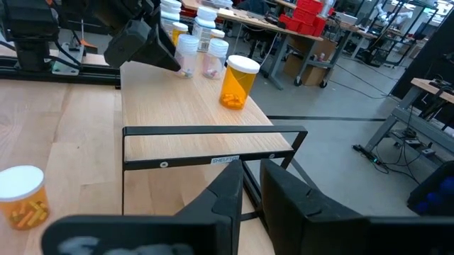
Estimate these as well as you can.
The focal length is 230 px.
(1) Splitting the picture with one vertical line so the white cap seen at [23, 177] and the bottle seen at [218, 47] land on different sides, which side gets the bottle seen at [218, 47]: left or right?
Solution: right
(2) Suppose the robot picks up the bottle seen at [218, 47], then the white cap seen at [23, 177]. Which way does its hand move between the picks, right or left?
Solution: left
(3) Does the white cap seen at [23, 177] miss out on being the more distant of it and the bottle seen at [218, 47] from the lens?
Solution: yes
